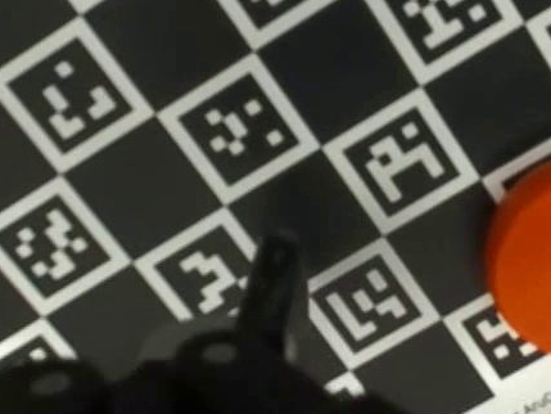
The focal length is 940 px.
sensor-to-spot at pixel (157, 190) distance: 16.7 cm
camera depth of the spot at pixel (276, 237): 15.0 cm
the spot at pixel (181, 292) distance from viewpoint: 17.5 cm
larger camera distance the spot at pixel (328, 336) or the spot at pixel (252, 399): the spot at pixel (328, 336)
